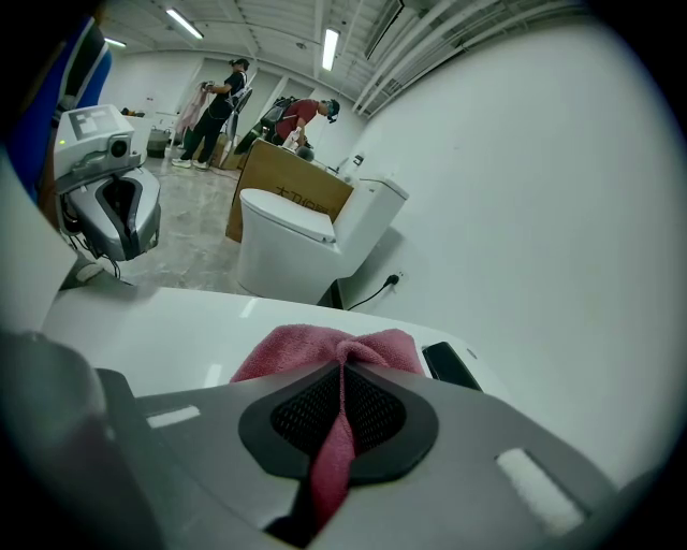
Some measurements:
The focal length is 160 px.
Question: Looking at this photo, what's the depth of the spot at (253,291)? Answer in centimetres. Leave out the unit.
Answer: 71.2

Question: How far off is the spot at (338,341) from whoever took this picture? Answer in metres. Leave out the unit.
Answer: 0.121

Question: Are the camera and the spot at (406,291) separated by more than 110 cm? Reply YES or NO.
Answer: NO

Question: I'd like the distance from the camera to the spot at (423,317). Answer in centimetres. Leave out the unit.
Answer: 45.2

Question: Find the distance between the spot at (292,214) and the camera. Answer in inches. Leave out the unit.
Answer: 24.3

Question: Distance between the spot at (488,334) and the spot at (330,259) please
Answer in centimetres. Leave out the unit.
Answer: 56.6

